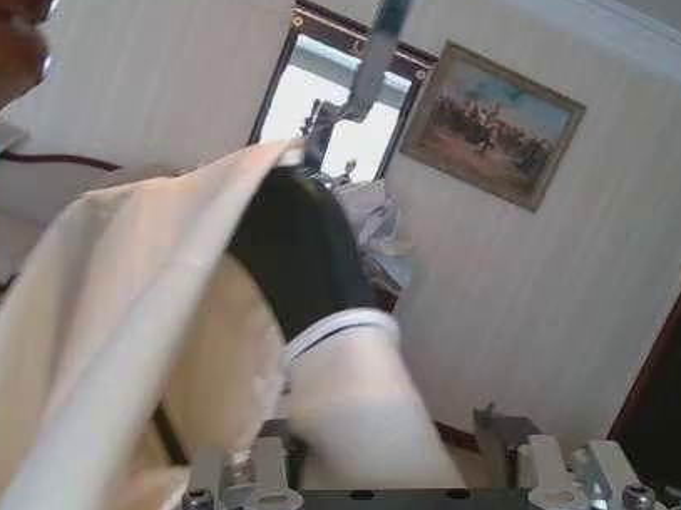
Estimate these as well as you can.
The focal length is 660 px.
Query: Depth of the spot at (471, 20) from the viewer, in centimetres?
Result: The spot at (471, 20) sits about 327.4 centimetres away.
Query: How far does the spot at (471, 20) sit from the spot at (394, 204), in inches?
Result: Estimated: 40.7 inches.
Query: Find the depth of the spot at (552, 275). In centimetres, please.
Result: Approximately 352.7 centimetres.
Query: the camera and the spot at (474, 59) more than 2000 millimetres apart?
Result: yep
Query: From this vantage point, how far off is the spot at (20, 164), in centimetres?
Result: Looks like 319.4 centimetres.
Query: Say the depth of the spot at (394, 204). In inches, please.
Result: Maybe 119.7 inches.
